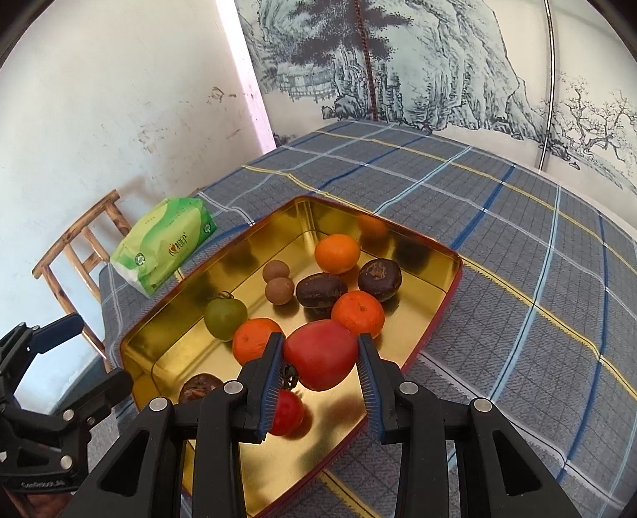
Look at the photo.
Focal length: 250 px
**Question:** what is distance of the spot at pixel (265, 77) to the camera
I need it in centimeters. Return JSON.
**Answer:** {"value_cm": 78.3}

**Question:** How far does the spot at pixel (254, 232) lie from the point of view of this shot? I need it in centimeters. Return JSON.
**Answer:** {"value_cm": 23.6}

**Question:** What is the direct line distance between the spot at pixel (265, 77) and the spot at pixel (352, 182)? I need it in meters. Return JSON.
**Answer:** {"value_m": 0.765}

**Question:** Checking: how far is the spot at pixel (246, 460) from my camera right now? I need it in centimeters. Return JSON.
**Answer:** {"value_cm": 13.1}

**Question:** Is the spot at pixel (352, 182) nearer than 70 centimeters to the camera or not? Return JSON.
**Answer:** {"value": true}

